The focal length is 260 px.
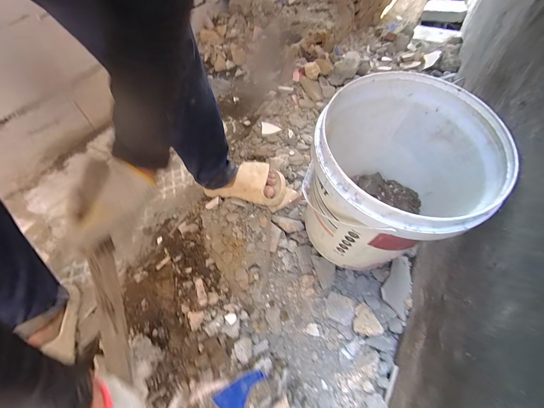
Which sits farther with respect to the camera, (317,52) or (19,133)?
(317,52)

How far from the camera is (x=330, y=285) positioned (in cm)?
68.8

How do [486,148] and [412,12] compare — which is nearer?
[486,148]

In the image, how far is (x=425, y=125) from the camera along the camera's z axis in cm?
54.4

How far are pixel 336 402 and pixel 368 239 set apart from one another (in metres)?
0.41

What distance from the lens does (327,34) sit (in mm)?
1160

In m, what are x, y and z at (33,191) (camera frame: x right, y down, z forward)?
(-0.812, -0.043, 0.888)

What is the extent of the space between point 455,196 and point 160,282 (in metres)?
0.74

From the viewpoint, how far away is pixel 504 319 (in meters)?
0.31

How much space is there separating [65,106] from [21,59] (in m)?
0.17

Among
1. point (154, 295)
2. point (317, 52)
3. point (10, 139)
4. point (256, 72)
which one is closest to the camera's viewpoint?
point (154, 295)

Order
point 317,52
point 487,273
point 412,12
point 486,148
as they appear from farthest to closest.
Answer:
point 412,12
point 317,52
point 486,148
point 487,273

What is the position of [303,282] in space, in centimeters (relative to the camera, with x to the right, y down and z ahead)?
(8.4, 21.4, 70.6)

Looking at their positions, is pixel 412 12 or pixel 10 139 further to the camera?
pixel 412 12

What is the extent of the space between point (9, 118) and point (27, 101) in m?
0.08

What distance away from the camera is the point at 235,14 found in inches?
50.56

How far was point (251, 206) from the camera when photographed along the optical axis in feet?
2.53

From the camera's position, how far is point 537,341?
254mm

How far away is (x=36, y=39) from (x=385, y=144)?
1.06 m

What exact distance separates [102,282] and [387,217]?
0.41 meters

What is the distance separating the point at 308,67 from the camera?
101.0 centimetres

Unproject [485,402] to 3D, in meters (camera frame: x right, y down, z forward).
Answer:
(0.237, 0.220, 0.289)

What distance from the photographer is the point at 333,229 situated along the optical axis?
53.7 cm
